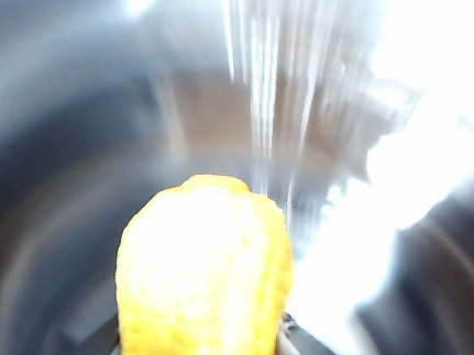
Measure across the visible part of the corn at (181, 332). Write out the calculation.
Physical size ≈ 3.3 cm
Endpoints: (119, 332), (277, 334)
Apparent size = √((277 − 119)² + (334 − 332)²) = 158 px
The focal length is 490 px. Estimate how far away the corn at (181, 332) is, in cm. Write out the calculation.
Distance from the camera = focal length × physical size / apparent size = 490 × 3.3 / 158 = 10.2 cm
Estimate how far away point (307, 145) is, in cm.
17.4
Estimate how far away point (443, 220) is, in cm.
15.8
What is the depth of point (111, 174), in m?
0.187
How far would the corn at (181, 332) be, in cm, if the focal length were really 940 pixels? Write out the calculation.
Distance from the camera = focal length × physical size / apparent size = 940 × 3.3 / 158 = 19.6 cm
